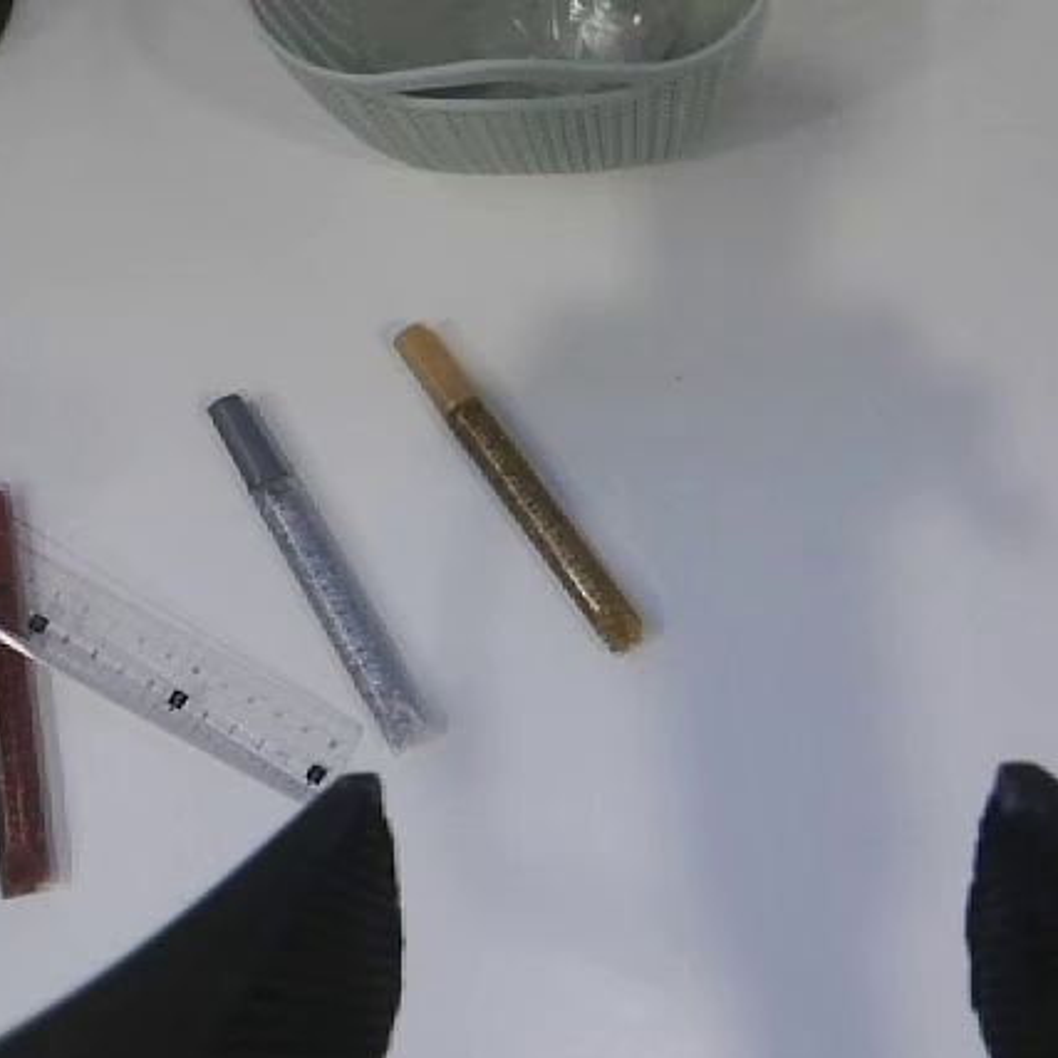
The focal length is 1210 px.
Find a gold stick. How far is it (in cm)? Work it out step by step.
Pixel: (519, 489)
Opposite edges: (405, 327), (633, 645)
Size in pixels = √((633 - 405)² + (645 - 327)²) = 391 px
Physical size ≈ 13.0 cm
Distance = focal length × physical size / size in pixels = 1210 × 13.0 / 391 = 40.2 cm
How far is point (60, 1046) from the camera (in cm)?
7.4
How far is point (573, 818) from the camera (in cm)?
39.5
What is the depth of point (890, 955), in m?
0.390
